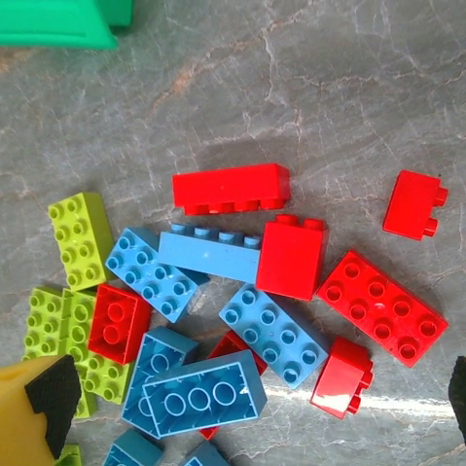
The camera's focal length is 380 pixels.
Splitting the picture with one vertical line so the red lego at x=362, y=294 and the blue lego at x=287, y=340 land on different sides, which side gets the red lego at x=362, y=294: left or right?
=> right
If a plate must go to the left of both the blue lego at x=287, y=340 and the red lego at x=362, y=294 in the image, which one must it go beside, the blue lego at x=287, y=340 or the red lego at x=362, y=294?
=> the blue lego
